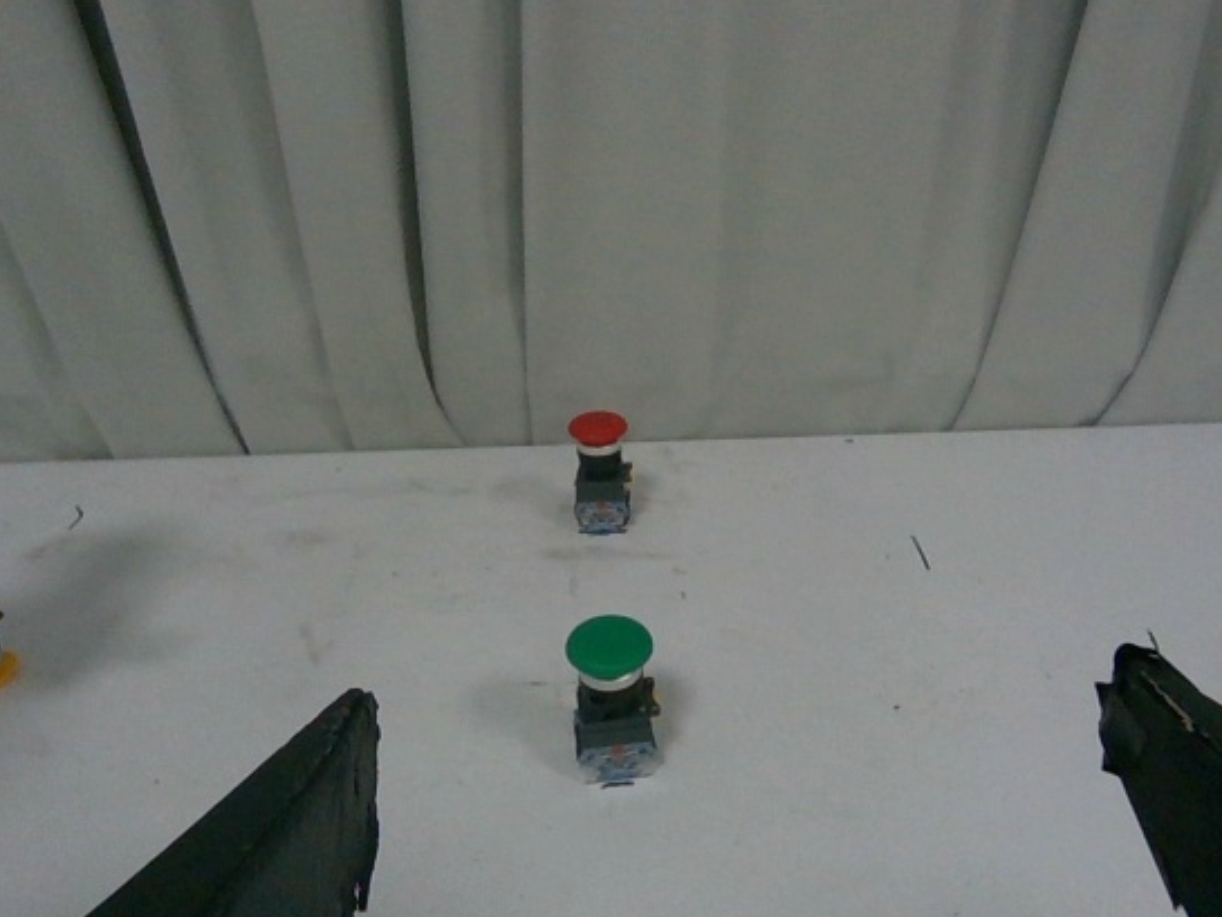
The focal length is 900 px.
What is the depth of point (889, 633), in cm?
50.8
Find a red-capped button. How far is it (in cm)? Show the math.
Location: (597, 427)
Edge pixels: (568, 429), (626, 429)
Span in pixels = 626 − 568 = 58 px
Real span ≈ 3.7 cm
Depth = focal length × real span ÷ span in pixels = 900 × 3.7 ÷ 58 = 57.4 cm
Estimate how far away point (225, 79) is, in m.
0.55
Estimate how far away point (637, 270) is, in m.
0.61
